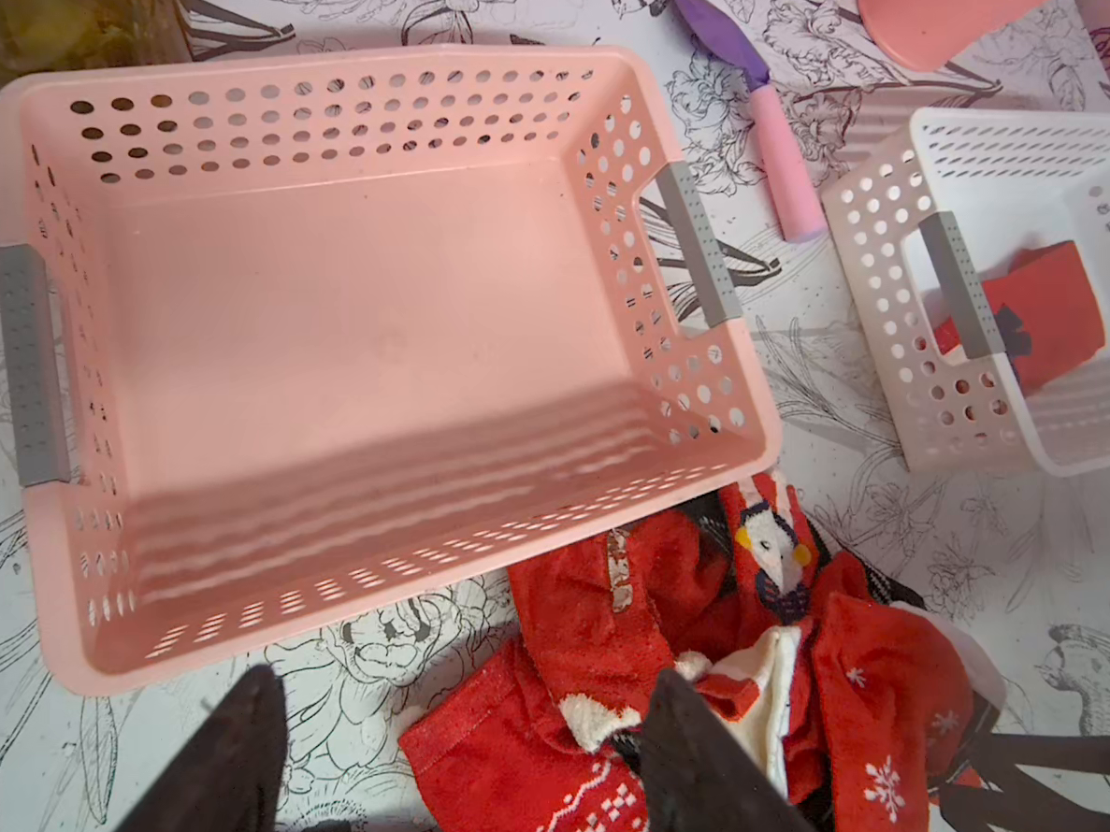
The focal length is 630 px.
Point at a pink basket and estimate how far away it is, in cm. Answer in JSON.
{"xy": [364, 344], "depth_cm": 32.5}
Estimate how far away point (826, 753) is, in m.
0.273
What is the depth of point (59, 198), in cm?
26.1
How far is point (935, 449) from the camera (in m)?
0.384
